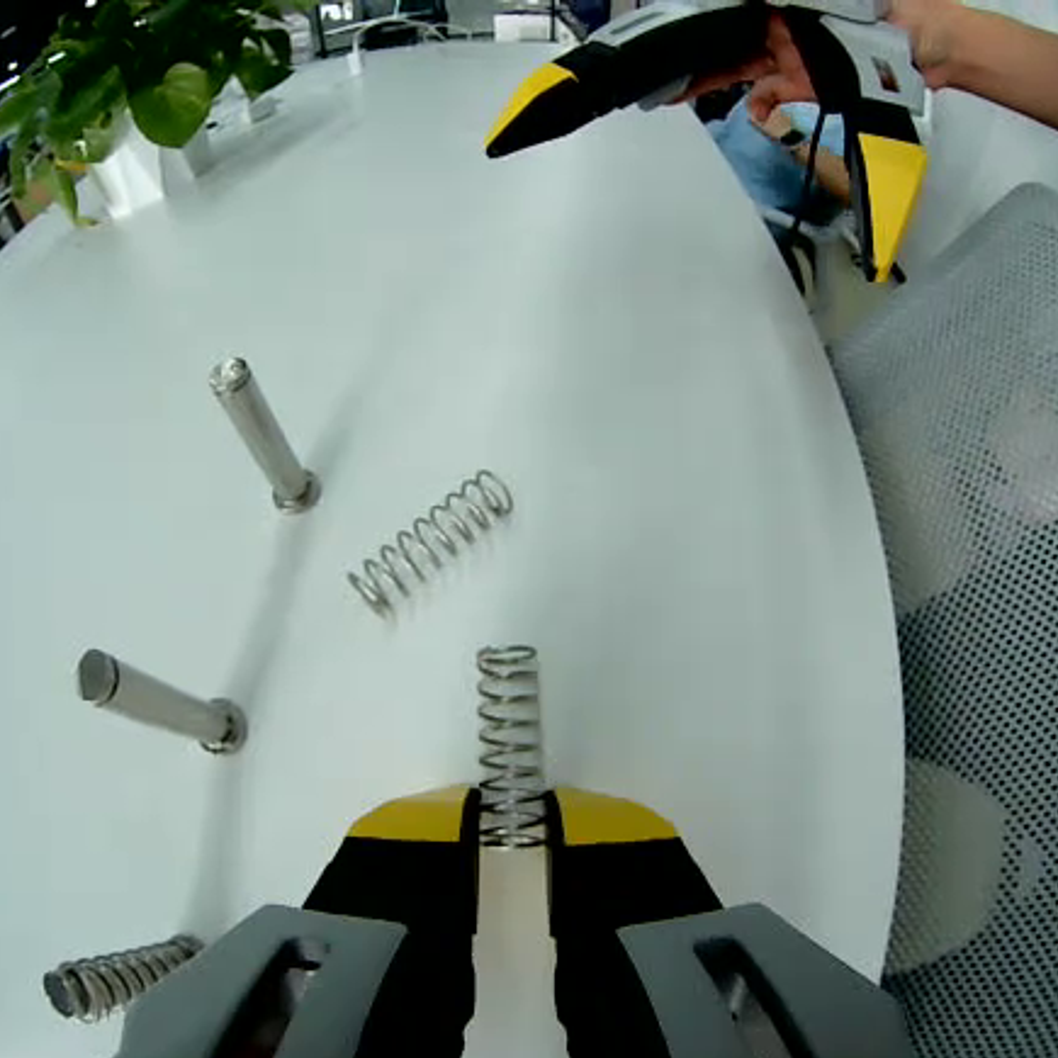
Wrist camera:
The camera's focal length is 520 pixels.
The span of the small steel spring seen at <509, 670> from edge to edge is 15 mm.
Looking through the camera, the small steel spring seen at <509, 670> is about 136 mm away.
